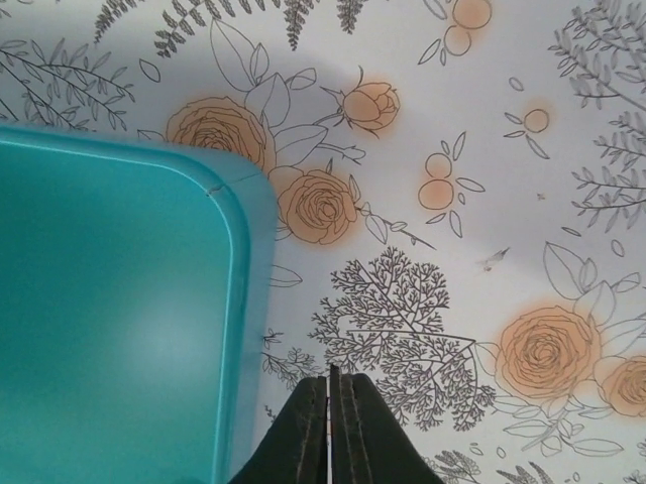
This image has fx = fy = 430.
<question>What's the z-distance of the surface at (135,377) from the camera?
A. 26.7 centimetres
B. 41.6 centimetres
C. 17.2 centimetres
D. 64.7 centimetres</question>
<answer>C.</answer>
<question>How far off is the surface at (561,70) from whoever took this picture?
A. 30.3 centimetres
B. 14.5 centimetres</question>
<answer>B.</answer>
<question>Please report the distance between the lens and the surface at (271,401).
A. 31.7 centimetres
B. 104.2 centimetres
C. 17.5 centimetres
D. 57.5 centimetres</question>
<answer>C.</answer>
<question>Depth to the surface at (361,33), please.
A. 14.5 centimetres
B. 29.8 centimetres
C. 61.3 centimetres</question>
<answer>A.</answer>
<question>Guess how far the surface at (645,72) is from the lens.
A. 53.5 centimetres
B. 27.8 centimetres
C. 7.5 centimetres
D. 14.5 centimetres</question>
<answer>D.</answer>
<question>Please tell me the depth of the surface at (326,280) as seen from the camera.
A. 8.0 centimetres
B. 3.9 centimetres
C. 16.4 centimetres</question>
<answer>C.</answer>
<question>What's the depth of the surface at (62,281) in this frame?
A. 16.1 centimetres
B. 8.8 centimetres</question>
<answer>A.</answer>
<question>The surface at (62,281) to the surface at (135,377), how far?
A. 35.0 centimetres
B. 9.1 centimetres
C. 4.6 centimetres
D. 17.9 centimetres</question>
<answer>C.</answer>
